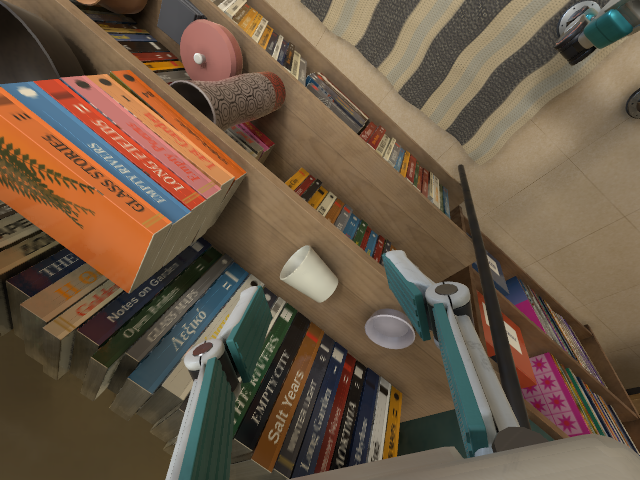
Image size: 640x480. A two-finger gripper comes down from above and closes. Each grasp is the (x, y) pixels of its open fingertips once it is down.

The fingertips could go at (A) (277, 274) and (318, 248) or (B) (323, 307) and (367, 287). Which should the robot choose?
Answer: A

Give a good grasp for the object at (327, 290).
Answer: [[281, 261], [339, 292]]

